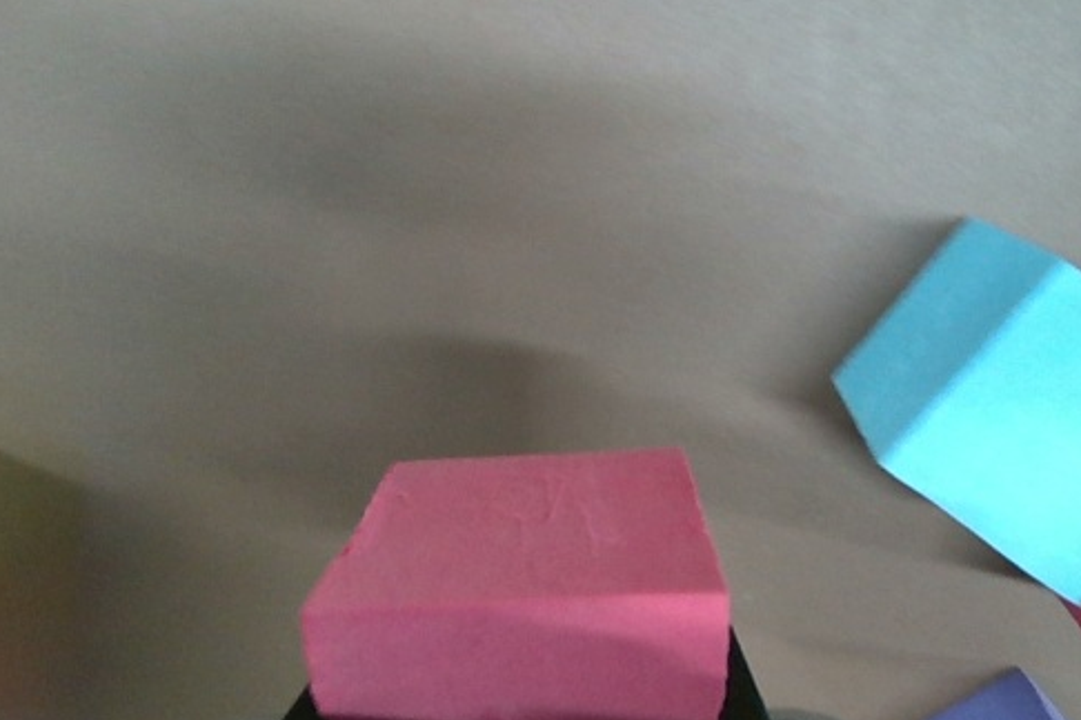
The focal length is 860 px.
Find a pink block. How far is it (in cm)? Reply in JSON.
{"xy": [519, 616], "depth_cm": 11.9}
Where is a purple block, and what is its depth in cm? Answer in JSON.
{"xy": [1008, 718], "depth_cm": 25.6}
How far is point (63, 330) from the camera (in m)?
0.257
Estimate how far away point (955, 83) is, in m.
0.220
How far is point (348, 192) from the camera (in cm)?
23.9
